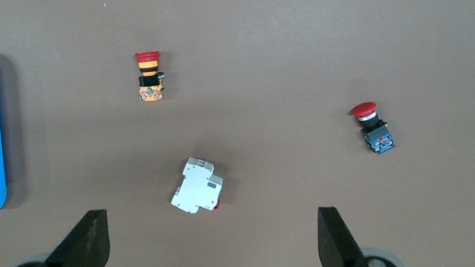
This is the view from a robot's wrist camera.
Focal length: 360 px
Would it be wrong to deny that the red push button at [372, 127] is to the left of the white breaker, from the camera's perspective?
A: no
B: yes
A
Explaining to a person looking back at the camera: is the white breaker on their left or right relative to the red push button at [372, 127]?
A: right
B: left
A
If the photo were a map with north at the top, would the white breaker be north of the red push button at [372, 127]?
A: yes
B: no
B
